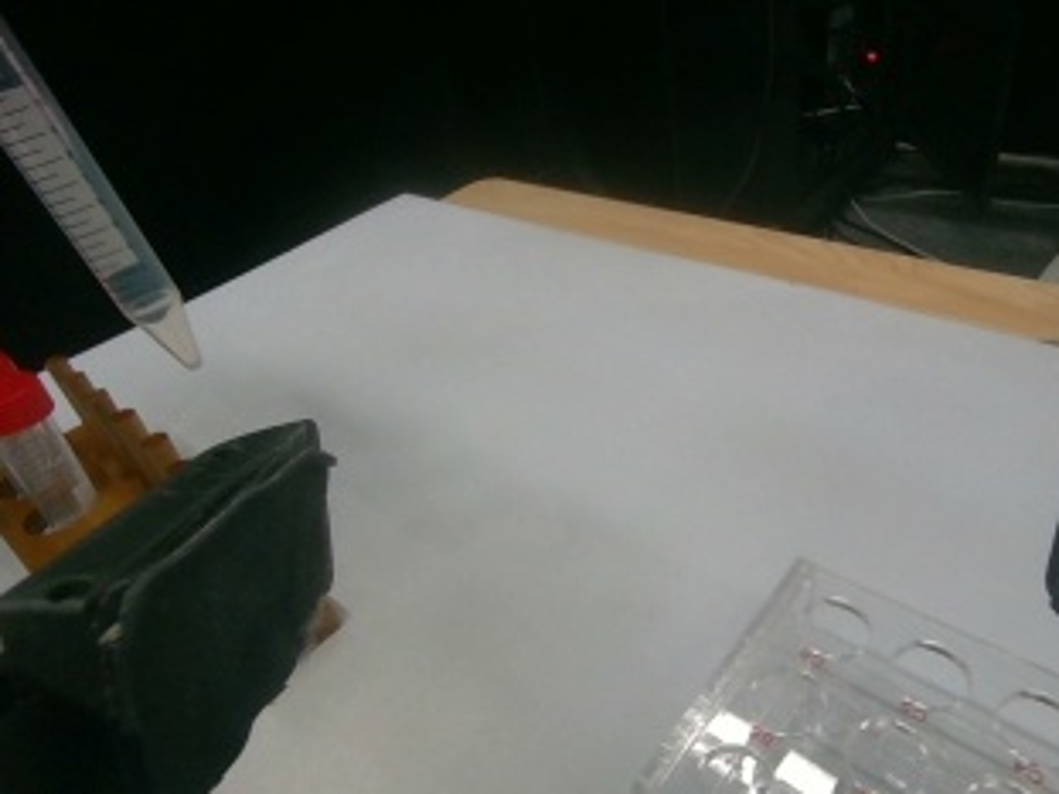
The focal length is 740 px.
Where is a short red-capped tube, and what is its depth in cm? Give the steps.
Position in the image: (5, 407)
Edges: (3, 467), (55, 428)
Apparent size = sqrt((55 - 3)**2 + (467 - 428)**2) = 65 px
Real size ~ 2.1 cm
Depth = focal length * real size / apparent size = 740 * 2.1 / 65 = 23.9 cm
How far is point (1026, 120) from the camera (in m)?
1.876
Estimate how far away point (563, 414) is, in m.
0.390
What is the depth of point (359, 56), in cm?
122.9
